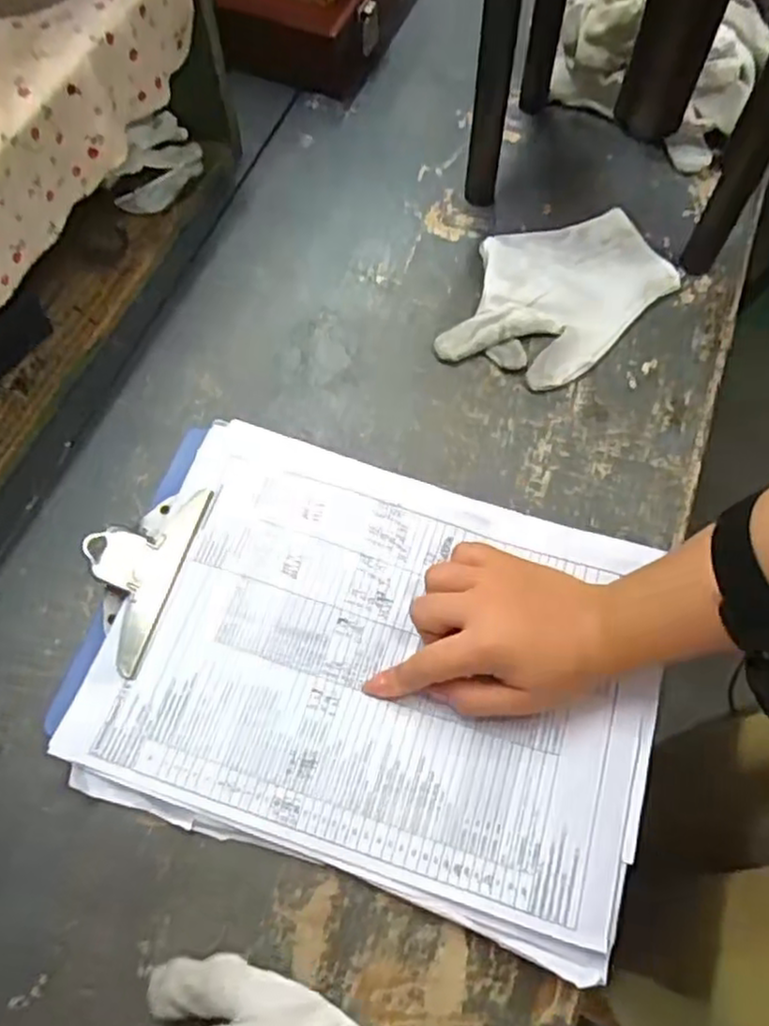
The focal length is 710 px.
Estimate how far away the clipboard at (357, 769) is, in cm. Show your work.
Endpoints: (113, 612), (640, 820)
Physical size: about 32.8 cm
Size in pixels = sqrt((640 - 113)^2 + (820 - 612)^2) = 567 px
Depth = focal length * physical size / size in pixels = 710 * 32.8 / 567 = 41.1 cm
